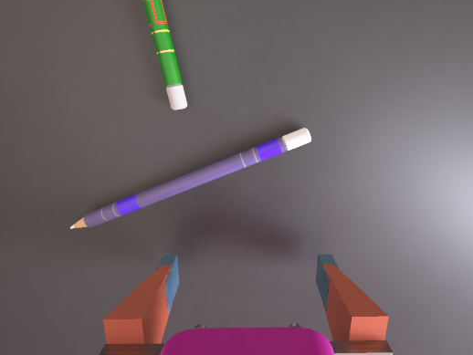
what move, relative to the hand itself, reaches the pen at column 152, row 2
That's 40 millimeters to the left, 136 millimeters up and 1 millimeter forward.
Ignoring left-right and up-down, how far ahead of the fingers along the tool axis is the surface at column 47, row 241?
The surface at column 47, row 241 is 11 millimeters ahead.
Give the horizontal offset in the image from the fingertips to the pen at column 195, row 178.
Looks like 27 millimeters to the left.
how far do the fingers have to go forward to get to the surface at column 62, row 125
The surface at column 62, row 125 is 9 millimeters ahead.
